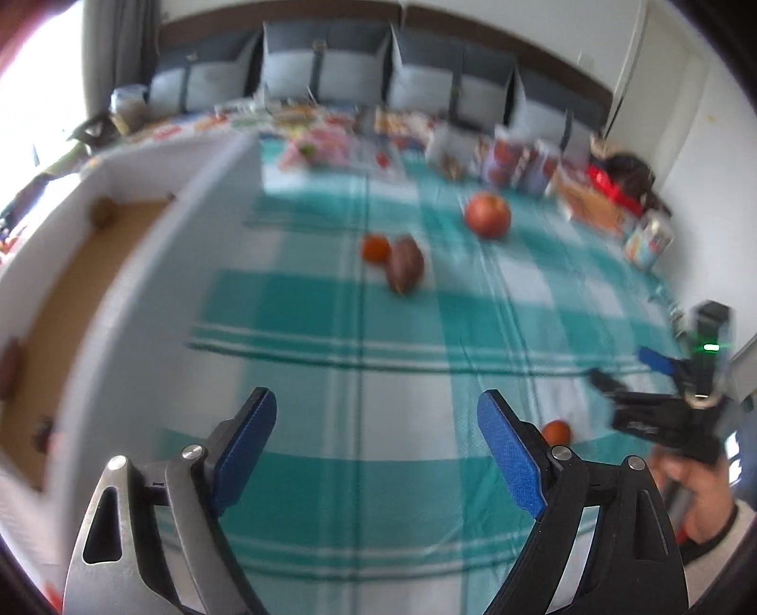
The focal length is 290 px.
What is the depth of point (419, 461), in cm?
19.9
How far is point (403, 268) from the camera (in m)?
0.280
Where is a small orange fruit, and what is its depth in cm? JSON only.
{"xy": [375, 249], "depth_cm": 30.7}
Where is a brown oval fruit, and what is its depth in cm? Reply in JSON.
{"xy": [406, 271], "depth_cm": 27.8}
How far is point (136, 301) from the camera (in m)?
0.137
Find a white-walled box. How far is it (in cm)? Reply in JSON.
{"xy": [156, 246], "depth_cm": 15.6}
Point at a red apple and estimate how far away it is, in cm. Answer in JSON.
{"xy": [488, 216], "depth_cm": 35.9}
